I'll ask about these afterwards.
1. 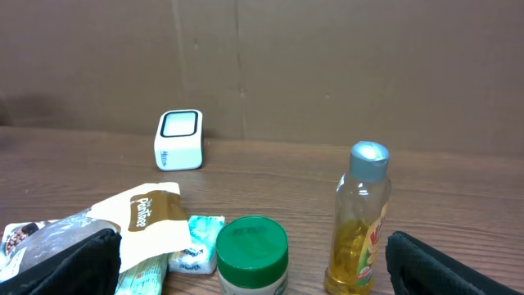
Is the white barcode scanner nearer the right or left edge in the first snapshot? left
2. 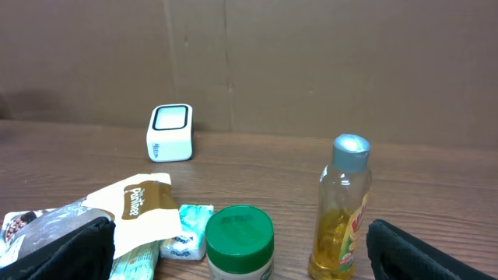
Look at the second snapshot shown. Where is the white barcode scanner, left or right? left
